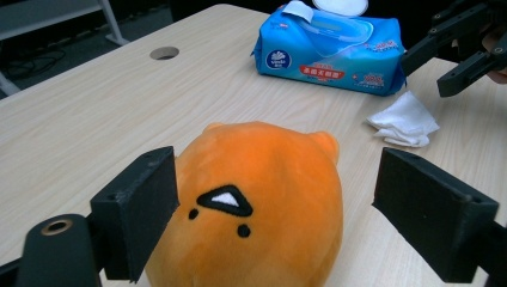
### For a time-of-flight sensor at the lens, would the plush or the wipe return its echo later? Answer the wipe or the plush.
the wipe

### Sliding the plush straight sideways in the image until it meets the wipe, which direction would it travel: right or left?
right

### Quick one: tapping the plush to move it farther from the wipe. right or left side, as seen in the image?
right

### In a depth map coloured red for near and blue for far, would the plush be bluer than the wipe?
no

